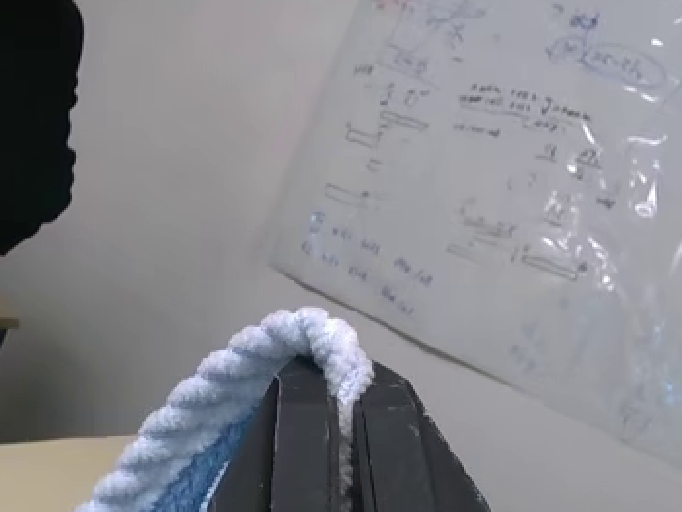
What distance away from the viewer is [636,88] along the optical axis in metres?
1.30

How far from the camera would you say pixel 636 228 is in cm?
128.4

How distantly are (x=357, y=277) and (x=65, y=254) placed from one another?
85.2cm

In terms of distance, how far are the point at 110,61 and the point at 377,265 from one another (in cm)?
90.5

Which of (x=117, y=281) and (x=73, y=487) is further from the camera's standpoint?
(x=117, y=281)

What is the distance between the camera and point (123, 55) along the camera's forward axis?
186.9cm

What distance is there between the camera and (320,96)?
1.59 metres

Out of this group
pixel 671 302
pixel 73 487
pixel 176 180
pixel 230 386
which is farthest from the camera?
pixel 176 180

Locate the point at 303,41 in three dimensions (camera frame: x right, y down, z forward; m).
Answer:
(-0.083, -0.440, 1.619)

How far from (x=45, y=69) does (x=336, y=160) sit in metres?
0.65

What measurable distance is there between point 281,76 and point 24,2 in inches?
27.79

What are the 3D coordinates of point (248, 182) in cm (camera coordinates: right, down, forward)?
(-20.3, -15.8, 166.5)

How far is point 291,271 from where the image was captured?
1.59 meters

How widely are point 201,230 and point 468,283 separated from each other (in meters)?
0.63

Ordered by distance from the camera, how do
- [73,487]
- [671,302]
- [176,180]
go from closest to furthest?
[73,487]
[671,302]
[176,180]

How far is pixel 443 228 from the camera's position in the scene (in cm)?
144.0

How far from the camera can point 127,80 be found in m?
1.86

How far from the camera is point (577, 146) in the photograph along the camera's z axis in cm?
133.6

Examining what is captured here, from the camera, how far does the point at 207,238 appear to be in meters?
1.71

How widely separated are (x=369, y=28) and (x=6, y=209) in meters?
0.80

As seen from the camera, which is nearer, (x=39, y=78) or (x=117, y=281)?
(x=39, y=78)

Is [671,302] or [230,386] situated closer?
[230,386]

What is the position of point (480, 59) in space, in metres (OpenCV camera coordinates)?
(0.243, -0.347, 1.428)
